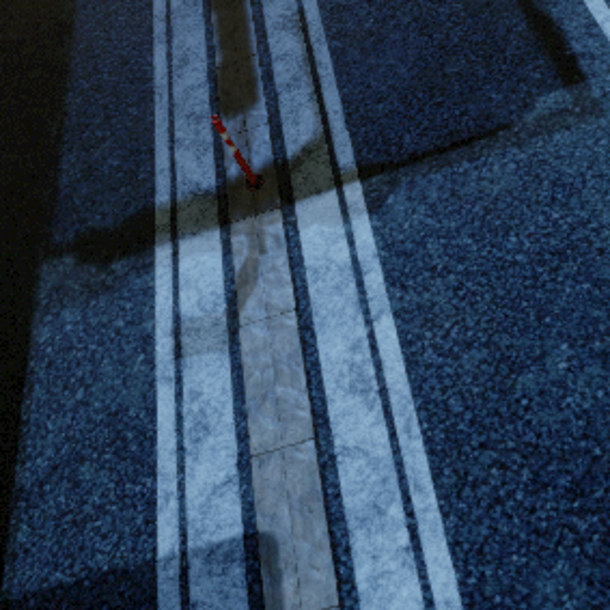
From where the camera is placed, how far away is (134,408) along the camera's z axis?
20.9ft

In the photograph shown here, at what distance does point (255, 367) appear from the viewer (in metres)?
6.13

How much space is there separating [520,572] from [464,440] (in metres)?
0.99

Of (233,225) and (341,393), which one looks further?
(233,225)

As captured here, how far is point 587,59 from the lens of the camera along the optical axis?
6601mm

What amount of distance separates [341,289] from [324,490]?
5.88 feet

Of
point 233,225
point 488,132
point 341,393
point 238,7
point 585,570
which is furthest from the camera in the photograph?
point 238,7

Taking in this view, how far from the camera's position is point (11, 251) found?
8.03 meters

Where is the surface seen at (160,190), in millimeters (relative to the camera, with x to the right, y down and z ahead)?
(-1549, -1272, 7723)

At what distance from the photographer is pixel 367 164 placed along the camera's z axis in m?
6.89

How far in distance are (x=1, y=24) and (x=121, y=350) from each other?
6784 millimetres

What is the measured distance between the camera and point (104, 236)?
765 centimetres

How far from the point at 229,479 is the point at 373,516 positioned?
127 cm

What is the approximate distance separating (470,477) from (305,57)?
5316mm

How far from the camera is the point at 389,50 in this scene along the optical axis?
764cm

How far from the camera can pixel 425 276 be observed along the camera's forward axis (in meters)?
6.00

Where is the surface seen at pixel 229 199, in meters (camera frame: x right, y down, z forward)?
(-0.76, -1.12, 7.27)

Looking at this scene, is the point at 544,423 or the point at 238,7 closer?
the point at 544,423

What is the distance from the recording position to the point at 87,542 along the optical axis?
5883 mm

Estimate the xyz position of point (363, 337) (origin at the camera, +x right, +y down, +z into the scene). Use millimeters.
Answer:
(522, 266, 5923)

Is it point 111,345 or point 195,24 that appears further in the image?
point 195,24

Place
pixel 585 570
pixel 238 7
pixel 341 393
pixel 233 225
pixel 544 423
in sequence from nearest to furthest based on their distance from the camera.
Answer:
pixel 585 570 < pixel 544 423 < pixel 341 393 < pixel 233 225 < pixel 238 7

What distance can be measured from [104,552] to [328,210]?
357 cm
